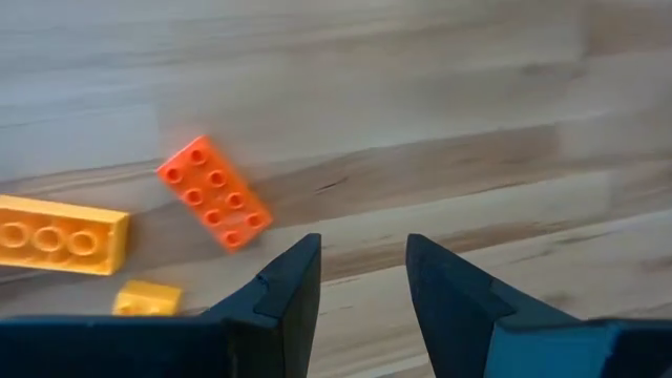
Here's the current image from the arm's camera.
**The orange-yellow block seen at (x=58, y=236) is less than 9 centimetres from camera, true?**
No.

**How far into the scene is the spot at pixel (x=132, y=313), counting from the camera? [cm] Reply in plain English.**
The spot at pixel (x=132, y=313) lies at roughly 19.3 centimetres from the camera.

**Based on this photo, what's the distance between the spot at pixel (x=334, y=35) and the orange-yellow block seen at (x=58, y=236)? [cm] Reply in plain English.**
The real-world distance between the spot at pixel (x=334, y=35) and the orange-yellow block seen at (x=58, y=236) is approximately 18.9 centimetres.

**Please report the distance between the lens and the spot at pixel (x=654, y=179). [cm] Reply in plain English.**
From the viewpoint of this photo, the spot at pixel (x=654, y=179) is 27.9 centimetres away.

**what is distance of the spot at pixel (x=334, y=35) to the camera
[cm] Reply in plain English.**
From where the picture was taken, the spot at pixel (x=334, y=35) is about 20.5 centimetres away.

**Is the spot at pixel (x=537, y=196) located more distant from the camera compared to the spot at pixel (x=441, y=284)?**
Yes.

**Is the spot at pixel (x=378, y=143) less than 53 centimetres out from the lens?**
Yes.

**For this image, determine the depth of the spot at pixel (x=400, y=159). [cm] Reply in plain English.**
The camera sees the spot at pixel (x=400, y=159) at a depth of 22.8 centimetres.

